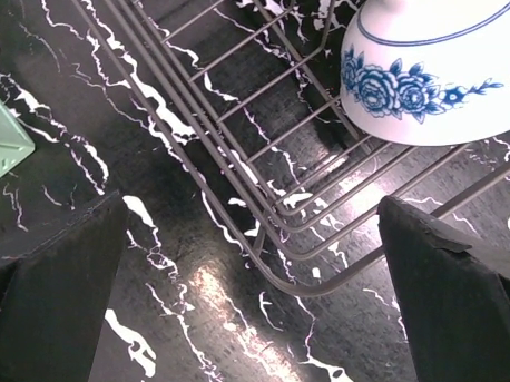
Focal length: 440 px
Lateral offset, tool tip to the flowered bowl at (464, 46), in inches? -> 3.4 in to the right.
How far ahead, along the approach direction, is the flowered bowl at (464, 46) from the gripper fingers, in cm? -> About 6.6 cm.
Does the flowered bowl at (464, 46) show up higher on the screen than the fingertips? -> Yes.
